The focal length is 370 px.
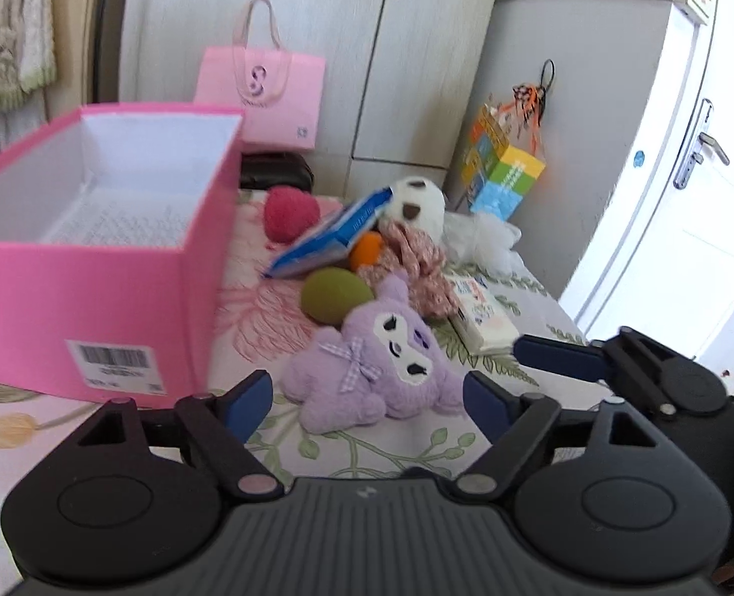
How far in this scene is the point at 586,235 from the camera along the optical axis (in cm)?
65.0

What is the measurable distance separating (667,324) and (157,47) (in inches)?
62.69

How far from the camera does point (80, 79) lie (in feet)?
2.350

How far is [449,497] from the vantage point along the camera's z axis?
0.192ft

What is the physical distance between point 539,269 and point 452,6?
0.791 metres

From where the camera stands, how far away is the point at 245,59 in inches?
28.98

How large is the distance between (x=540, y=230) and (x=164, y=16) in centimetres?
107.5

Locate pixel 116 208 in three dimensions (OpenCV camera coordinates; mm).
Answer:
(-268, -94, 327)

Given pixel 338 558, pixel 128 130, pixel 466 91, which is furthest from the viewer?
pixel 466 91

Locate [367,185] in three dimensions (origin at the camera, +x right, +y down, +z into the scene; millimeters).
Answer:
(0, -356, 1144)

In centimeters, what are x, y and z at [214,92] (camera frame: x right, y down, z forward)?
(-36.0, -48.6, 73.6)

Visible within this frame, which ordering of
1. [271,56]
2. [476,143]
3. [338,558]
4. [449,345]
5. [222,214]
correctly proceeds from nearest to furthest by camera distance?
[338,558] < [222,214] < [449,345] < [271,56] < [476,143]

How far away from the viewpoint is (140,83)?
73.0cm

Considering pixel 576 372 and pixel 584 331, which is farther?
pixel 584 331

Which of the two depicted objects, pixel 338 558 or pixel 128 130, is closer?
pixel 338 558

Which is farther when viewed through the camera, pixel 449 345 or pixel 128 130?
pixel 128 130

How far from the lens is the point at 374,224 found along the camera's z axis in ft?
1.111

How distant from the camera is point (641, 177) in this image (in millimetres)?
552

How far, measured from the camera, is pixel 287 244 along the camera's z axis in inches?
13.75

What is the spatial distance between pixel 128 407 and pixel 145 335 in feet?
0.247

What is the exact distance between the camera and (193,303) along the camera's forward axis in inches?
6.11

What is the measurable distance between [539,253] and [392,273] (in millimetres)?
641

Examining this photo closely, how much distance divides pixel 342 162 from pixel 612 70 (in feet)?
2.590
